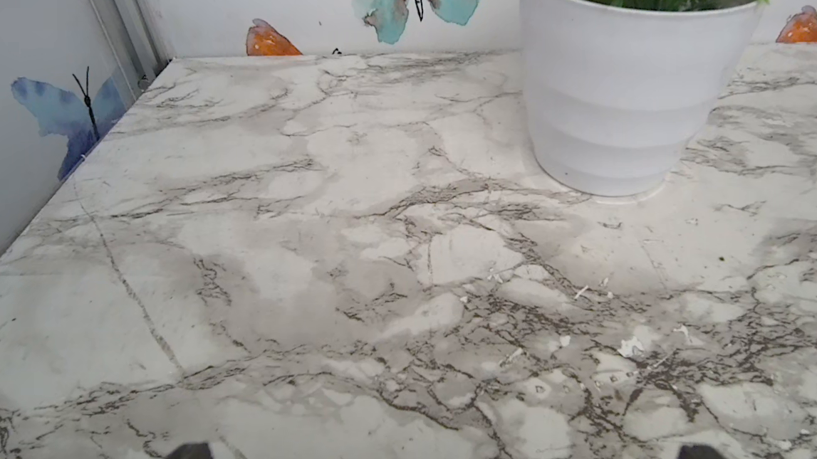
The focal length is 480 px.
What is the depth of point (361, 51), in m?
0.499
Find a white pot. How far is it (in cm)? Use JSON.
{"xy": [627, 72], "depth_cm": 23.2}
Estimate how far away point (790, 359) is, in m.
0.218
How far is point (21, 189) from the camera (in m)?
0.361
